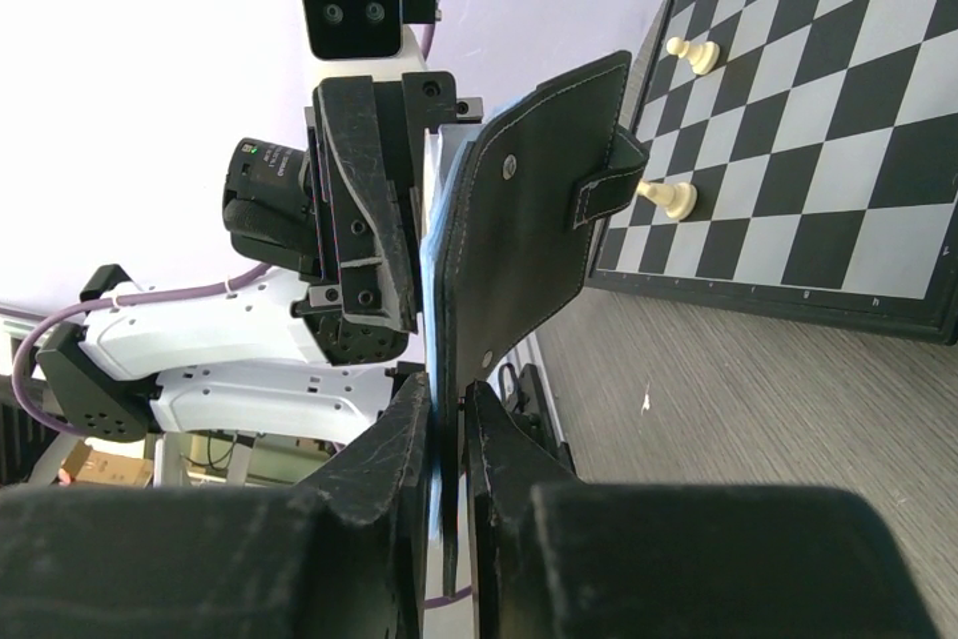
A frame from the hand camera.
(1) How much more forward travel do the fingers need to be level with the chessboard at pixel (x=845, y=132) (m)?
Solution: 0.151
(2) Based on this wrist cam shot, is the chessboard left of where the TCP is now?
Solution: no
